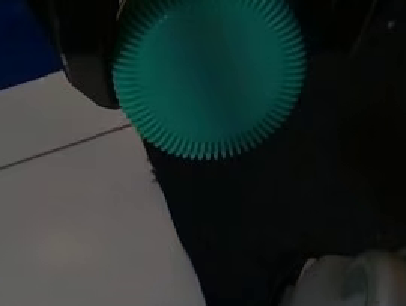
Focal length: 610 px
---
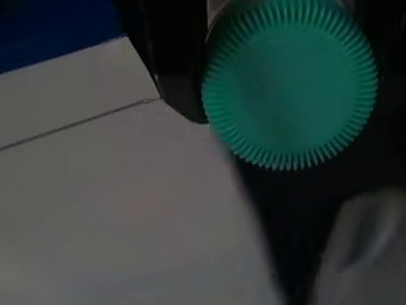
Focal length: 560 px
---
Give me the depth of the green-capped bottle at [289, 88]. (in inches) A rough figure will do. 4
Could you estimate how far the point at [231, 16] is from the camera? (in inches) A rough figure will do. 4
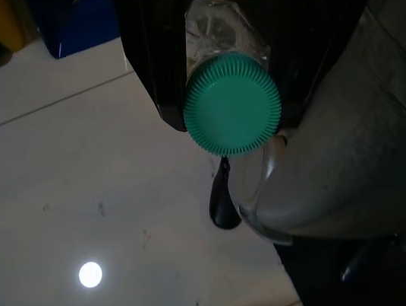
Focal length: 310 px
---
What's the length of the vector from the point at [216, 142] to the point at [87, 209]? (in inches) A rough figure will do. 22
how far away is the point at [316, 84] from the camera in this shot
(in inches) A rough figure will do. 3
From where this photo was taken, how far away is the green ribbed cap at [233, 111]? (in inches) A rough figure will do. 4
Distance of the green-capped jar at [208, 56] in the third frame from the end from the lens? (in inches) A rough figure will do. 3
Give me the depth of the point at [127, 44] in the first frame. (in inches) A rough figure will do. 3
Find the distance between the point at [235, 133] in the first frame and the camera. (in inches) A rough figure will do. 4
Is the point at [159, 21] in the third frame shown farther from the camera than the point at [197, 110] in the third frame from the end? no
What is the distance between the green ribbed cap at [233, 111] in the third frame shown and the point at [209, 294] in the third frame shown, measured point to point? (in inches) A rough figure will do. 22
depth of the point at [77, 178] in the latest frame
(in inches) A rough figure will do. 24
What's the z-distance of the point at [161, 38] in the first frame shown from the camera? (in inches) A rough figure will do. 3
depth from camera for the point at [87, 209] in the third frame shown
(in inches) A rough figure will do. 23
